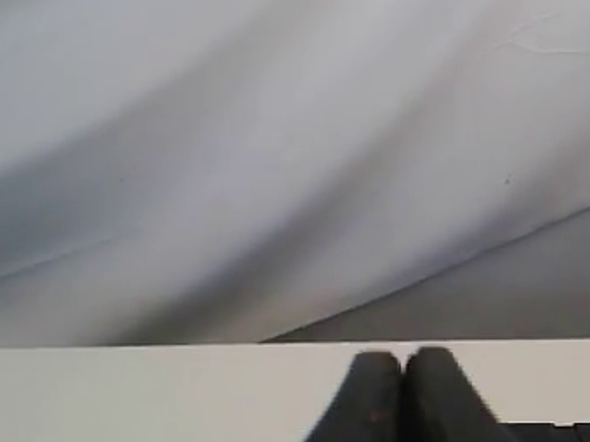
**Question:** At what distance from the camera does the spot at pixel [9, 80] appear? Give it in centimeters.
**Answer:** 95.1

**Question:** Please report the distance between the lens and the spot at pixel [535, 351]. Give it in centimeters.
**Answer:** 71.7

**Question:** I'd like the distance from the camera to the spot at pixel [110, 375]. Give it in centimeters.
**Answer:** 73.2

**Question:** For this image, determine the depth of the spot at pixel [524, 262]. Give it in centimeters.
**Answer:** 99.6

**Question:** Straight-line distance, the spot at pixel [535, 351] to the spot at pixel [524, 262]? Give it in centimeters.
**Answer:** 29.3

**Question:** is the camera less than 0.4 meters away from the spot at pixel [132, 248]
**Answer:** no

